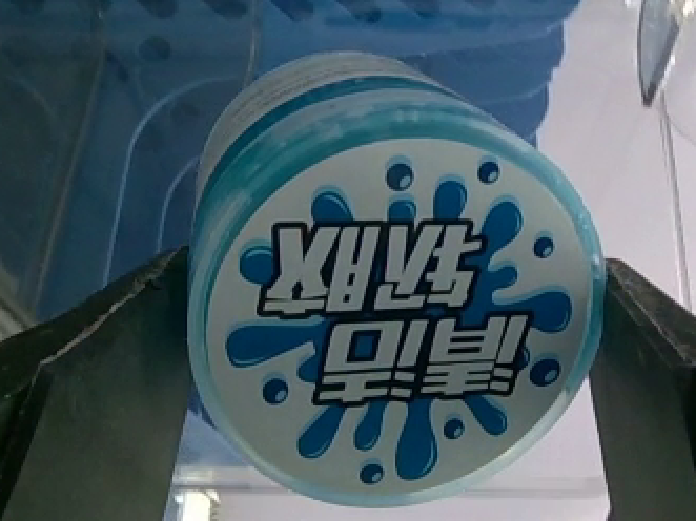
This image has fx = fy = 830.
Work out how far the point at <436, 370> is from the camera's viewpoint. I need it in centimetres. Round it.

13

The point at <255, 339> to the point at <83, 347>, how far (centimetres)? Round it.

3

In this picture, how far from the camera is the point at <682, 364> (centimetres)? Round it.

9

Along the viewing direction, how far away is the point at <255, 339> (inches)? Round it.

5

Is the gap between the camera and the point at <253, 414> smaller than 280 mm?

yes

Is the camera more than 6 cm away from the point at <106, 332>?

yes

